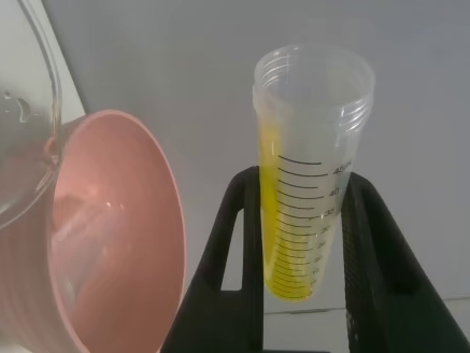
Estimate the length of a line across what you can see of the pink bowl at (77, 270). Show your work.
Physical span ~ 14.1 cm
Edge pixels: (25, 346), (170, 170)
Span in the image = sqrt((170 - 25)**2 + (346 - 170)**2) = 228 px
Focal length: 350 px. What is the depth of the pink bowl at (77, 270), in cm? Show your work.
Depth = focal length * physical span / span in the image = 350 * 14.1 / 228 = 21.6 cm
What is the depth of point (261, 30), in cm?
25.4
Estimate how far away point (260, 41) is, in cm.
25.7
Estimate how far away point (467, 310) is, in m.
0.379
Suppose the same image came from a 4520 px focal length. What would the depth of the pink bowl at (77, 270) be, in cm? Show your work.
Depth = focal length * physical span / span in the image = 4520 * 14.1 / 228 = 279.5 cm
